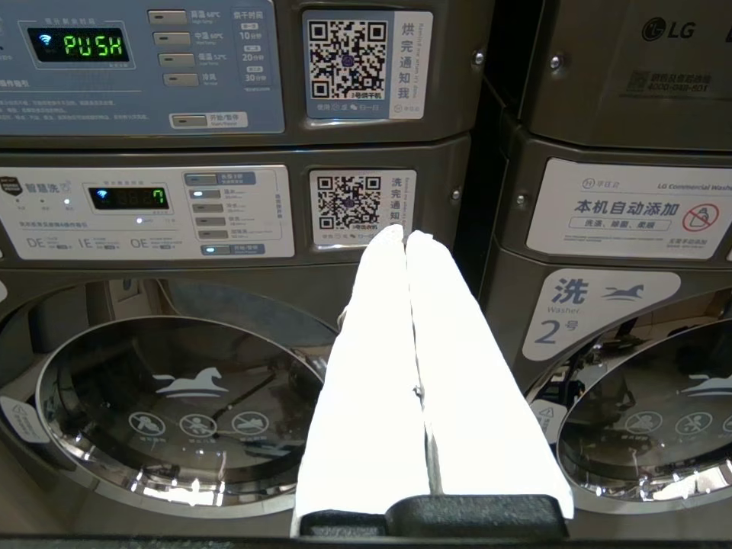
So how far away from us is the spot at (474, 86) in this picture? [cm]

44.4 centimetres

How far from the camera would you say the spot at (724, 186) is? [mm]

474 millimetres

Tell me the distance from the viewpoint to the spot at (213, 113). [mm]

417 millimetres

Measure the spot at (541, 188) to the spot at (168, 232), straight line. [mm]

366 millimetres

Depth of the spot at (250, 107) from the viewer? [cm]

41.7 centimetres

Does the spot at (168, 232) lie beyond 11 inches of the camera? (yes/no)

Yes

